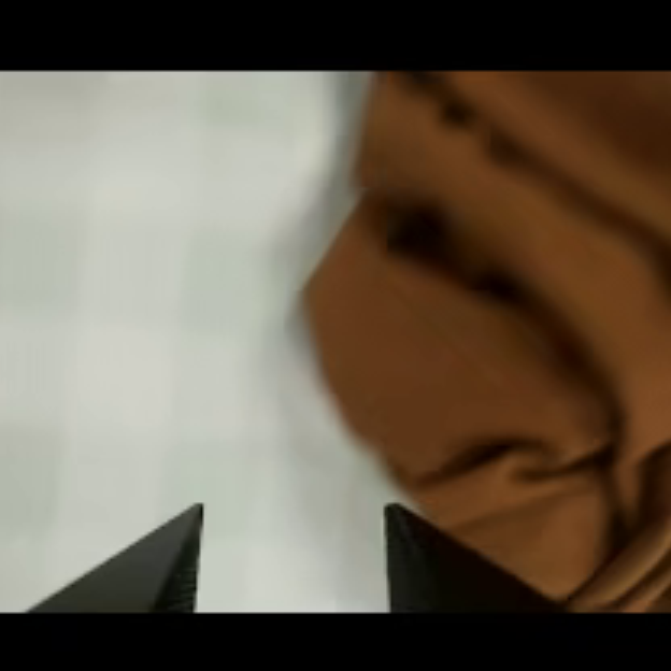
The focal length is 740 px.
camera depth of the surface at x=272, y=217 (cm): 33.0
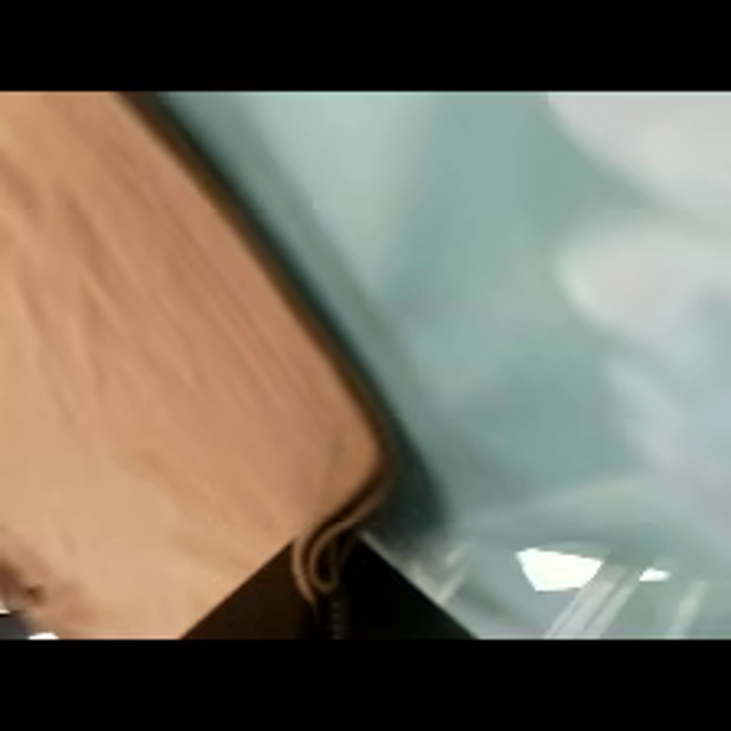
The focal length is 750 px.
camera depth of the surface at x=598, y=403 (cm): 11.0
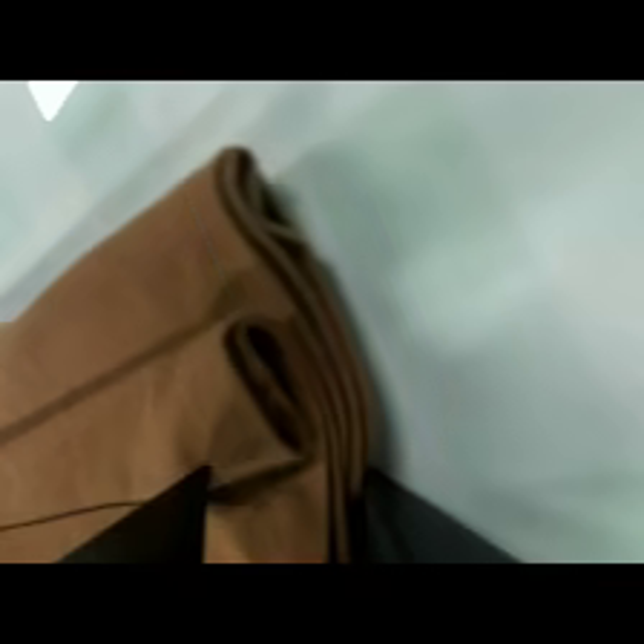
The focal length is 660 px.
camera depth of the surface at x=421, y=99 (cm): 13.4
